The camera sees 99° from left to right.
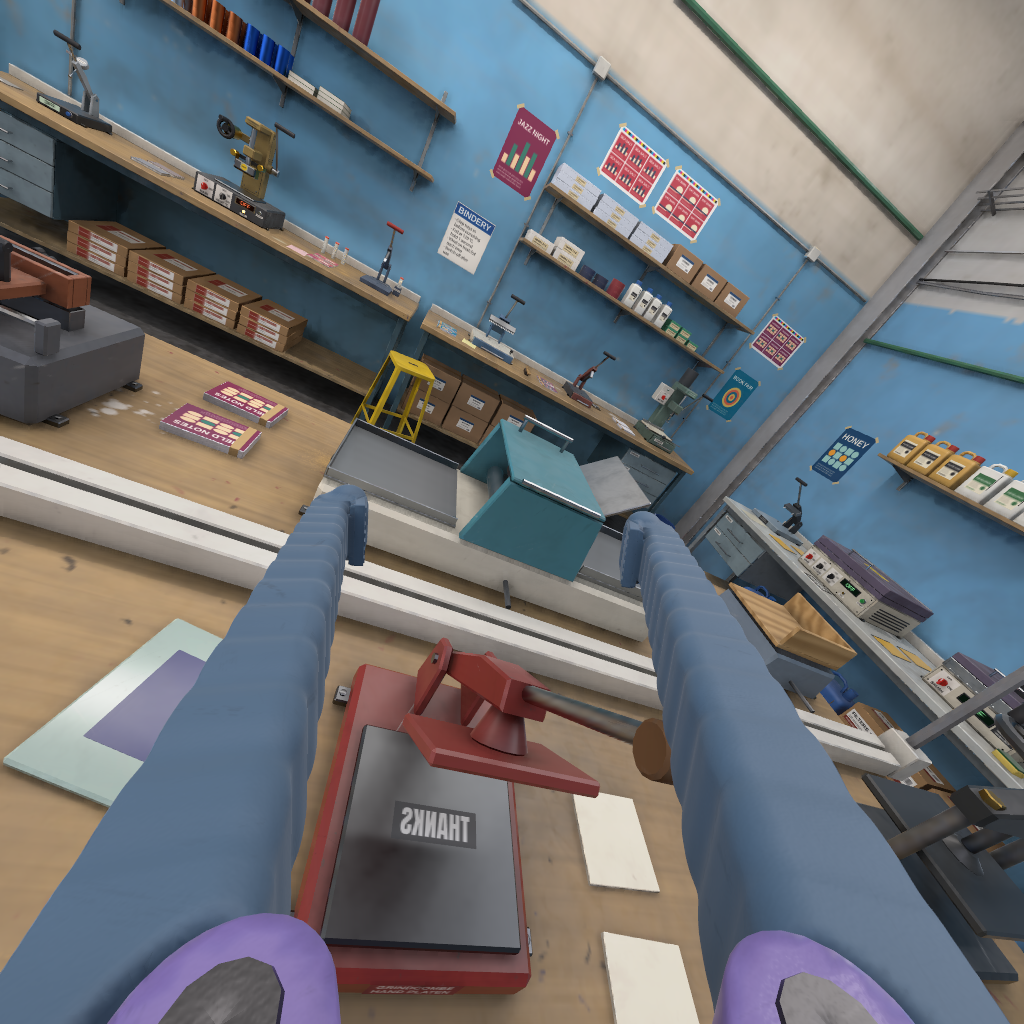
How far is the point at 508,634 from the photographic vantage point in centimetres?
79.9

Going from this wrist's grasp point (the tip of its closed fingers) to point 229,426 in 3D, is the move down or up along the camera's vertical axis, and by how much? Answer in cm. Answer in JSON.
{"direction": "up", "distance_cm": 19.6}

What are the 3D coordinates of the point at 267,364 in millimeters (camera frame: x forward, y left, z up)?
(3298, 1844, 1113)

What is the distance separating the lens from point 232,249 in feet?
10.447

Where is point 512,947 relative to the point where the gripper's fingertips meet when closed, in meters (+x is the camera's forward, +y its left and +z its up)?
(0.133, -0.011, -0.420)

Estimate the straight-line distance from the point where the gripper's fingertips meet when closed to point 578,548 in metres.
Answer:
0.642

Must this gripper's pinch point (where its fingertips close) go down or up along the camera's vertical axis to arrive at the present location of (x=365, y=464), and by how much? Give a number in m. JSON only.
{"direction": "up", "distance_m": 0.114}

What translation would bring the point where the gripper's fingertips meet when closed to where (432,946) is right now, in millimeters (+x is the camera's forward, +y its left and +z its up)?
(105, 63, -391)

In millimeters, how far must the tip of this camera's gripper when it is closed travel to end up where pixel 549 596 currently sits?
715

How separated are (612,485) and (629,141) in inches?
130.39

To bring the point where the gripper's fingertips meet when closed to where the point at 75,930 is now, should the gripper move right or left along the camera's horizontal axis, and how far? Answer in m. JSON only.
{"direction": "left", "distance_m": 0.033}

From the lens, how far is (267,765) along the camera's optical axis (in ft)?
0.222

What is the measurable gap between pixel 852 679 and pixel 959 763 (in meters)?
0.638

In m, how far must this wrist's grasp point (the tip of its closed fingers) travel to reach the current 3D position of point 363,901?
0.385

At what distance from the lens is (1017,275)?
297.6cm

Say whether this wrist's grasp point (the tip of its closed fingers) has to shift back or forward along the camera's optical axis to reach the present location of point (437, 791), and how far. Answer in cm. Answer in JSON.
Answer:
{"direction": "forward", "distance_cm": 21.6}

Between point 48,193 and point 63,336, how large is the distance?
115.06 inches

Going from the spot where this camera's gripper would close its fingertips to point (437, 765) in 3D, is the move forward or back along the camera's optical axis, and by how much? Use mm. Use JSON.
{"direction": "forward", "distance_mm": 49}

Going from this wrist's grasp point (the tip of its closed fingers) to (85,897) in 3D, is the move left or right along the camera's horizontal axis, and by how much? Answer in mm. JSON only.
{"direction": "left", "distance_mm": 35}

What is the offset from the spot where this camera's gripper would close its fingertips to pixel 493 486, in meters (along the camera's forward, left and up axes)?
(0.733, 0.033, 0.074)
